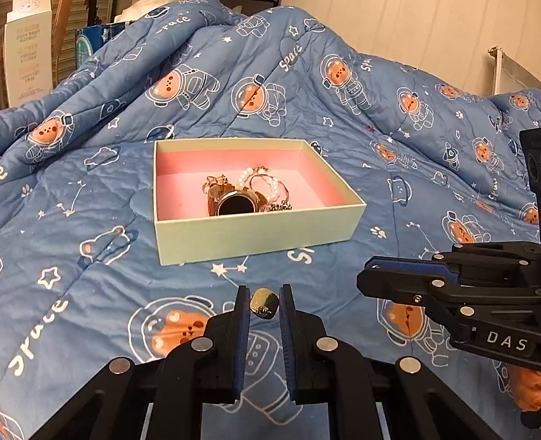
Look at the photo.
1. Checking: how far is the box near <258, 241> from the gold charm near <265, 303>? Answer in mm. Answer in JSON.
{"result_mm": 120}
2. Report the depth value at the quilt near <46, 243>. Answer in mm. Answer in JSON.
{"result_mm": 187}
3. Can you tell how far the box near <258, 241> is from the camera? Answer in mm. Answer in JSON.
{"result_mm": 239}
